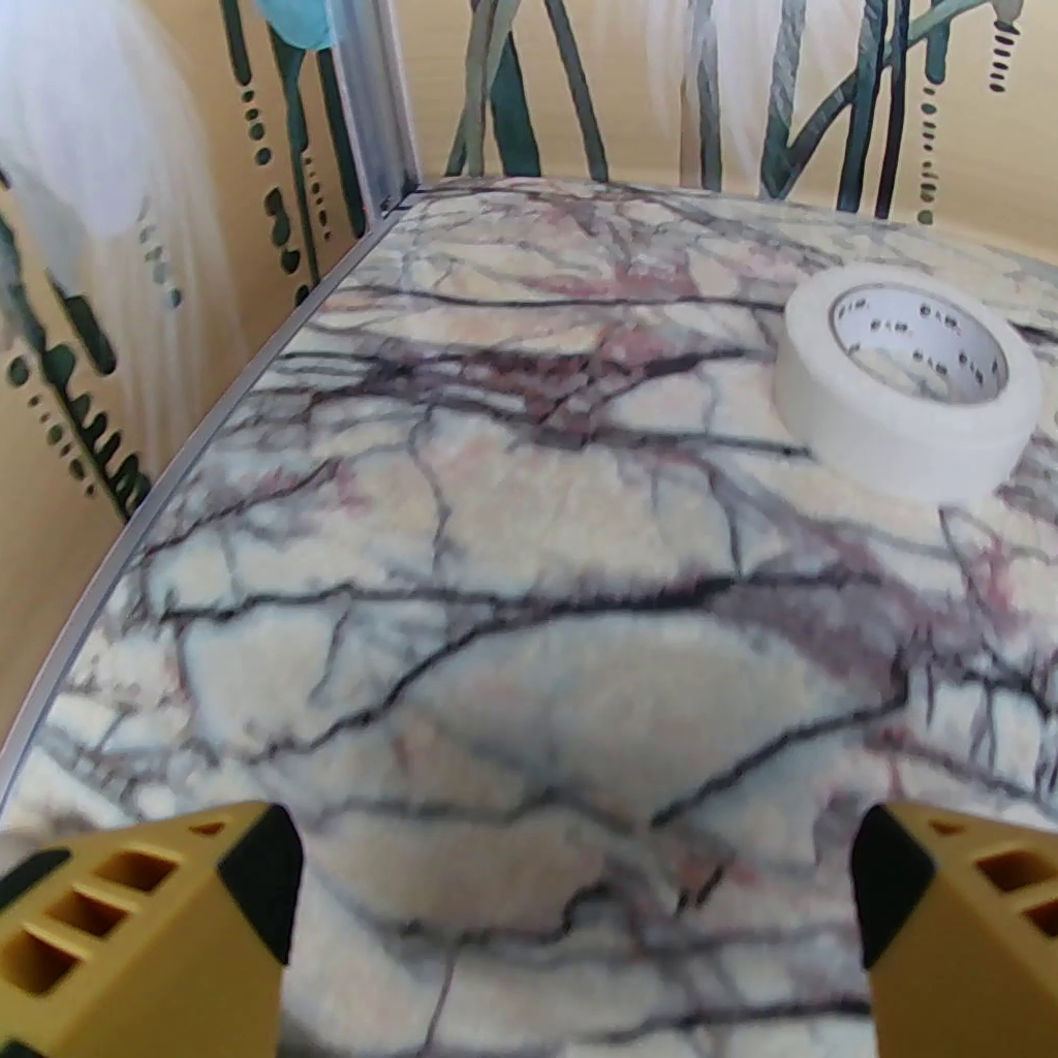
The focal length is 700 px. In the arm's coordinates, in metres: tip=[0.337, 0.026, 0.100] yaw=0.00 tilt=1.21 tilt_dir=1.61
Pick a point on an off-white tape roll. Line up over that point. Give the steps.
Off-white tape roll: pixel (934, 362)
Going straight down, the gripper lands at: (575, 910)
Gap right in the image: about 0.172 m
Gap up in the image: about 0.204 m
Image right, in the arm's axes = (cos(yaw), sin(yaw)) = (cos(0.00), sin(0.00)) = (1.000, 0.000)
Image up, in the arm's axes = (-sin(yaw), cos(yaw)) = (0.000, 1.000)
Move = gap right * image right + gap up * image up = 0.172 * (1.000, 0.000) + 0.204 * (0.000, 1.000) = (0.172, 0.204) m
Target = tip + move = (0.337, 0.026) + (0.172, 0.204) = (0.509, 0.230) m
Distance to move = sqrt(0.172^2 + 0.204^2) = 0.267 m
Already lined up (within 0.02 m)? 0.267 >= 0.02, so no
